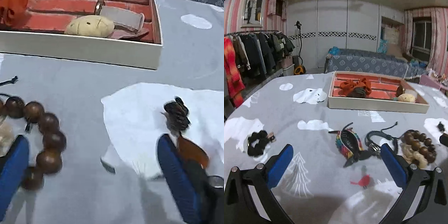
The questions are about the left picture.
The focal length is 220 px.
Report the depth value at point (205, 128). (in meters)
0.198 meters

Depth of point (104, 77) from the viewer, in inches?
9.4 inches

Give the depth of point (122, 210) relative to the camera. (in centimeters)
14.3 centimeters

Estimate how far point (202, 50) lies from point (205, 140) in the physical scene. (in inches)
6.3 inches

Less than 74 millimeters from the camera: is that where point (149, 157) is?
no

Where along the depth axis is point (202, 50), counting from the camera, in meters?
0.293 meters

